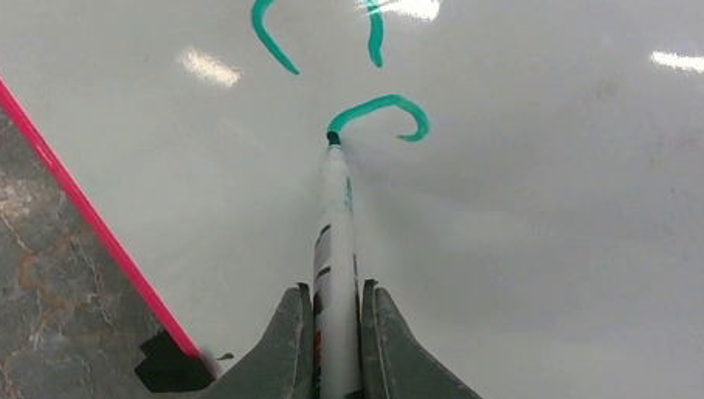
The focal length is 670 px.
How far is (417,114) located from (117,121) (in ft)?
0.305

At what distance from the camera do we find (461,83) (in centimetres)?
17.0

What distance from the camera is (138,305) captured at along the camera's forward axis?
0.866 feet

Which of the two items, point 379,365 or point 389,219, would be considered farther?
point 389,219

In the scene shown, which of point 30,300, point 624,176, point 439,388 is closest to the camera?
point 439,388

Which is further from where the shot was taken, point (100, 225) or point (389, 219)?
point (100, 225)

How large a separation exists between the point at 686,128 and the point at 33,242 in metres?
0.218

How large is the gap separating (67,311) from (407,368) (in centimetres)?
20.2

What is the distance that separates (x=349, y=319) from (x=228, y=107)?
0.098 meters

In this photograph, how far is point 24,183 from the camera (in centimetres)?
24.1

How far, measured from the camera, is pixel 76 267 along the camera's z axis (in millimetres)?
253

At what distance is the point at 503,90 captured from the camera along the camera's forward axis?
169mm

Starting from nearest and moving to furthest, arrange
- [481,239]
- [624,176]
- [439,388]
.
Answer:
[439,388]
[624,176]
[481,239]

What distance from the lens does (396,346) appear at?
0.330 ft

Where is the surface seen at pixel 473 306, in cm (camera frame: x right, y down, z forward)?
(3.7, 3.3, 20.4)

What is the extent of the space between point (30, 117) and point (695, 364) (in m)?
0.215

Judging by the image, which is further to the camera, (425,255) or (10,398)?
(10,398)

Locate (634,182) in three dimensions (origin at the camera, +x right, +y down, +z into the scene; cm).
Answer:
(7.2, -0.4, 17.1)

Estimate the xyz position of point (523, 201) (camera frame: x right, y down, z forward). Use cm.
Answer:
(4.7, 0.1, 18.2)

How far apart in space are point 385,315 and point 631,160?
8.9cm

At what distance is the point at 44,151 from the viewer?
0.711 feet

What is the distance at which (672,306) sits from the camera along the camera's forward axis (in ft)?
0.609

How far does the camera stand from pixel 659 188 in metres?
0.170
